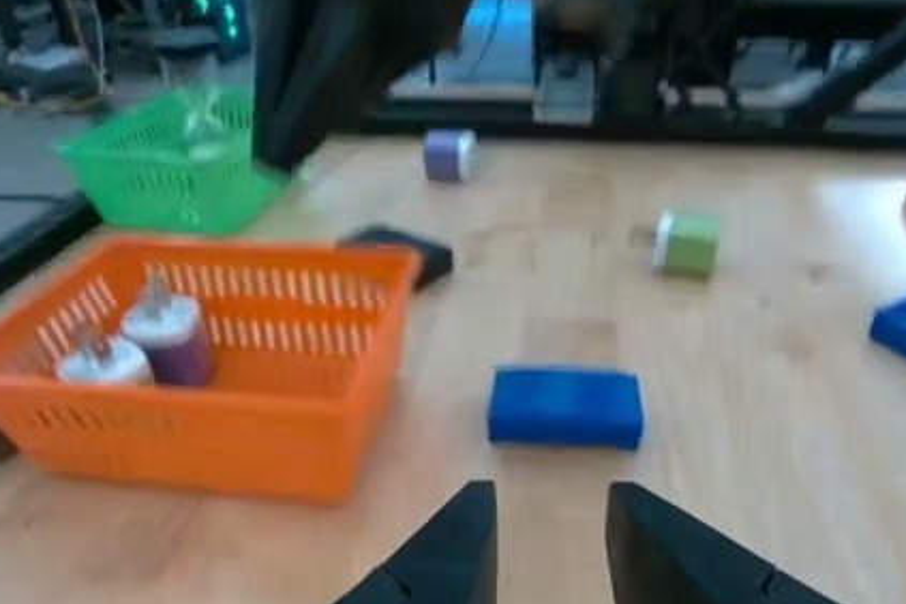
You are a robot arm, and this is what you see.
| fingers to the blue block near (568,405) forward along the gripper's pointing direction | 16.5 centimetres |
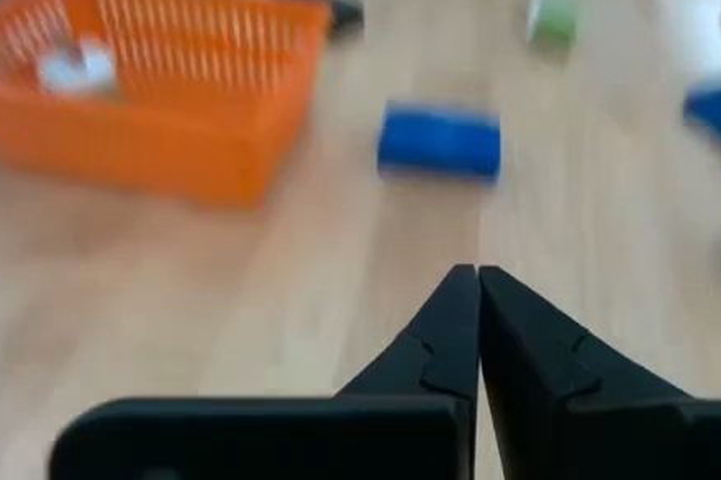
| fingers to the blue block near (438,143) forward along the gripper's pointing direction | 16.4 centimetres |
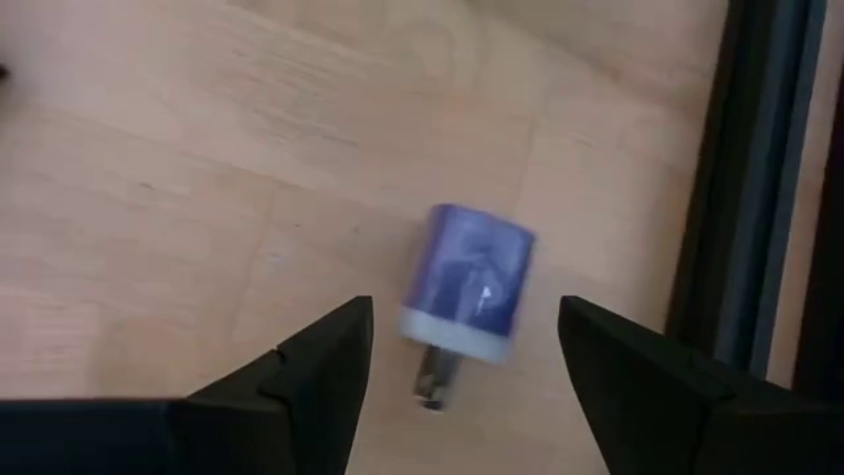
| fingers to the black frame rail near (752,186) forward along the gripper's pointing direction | 4.5 centimetres |
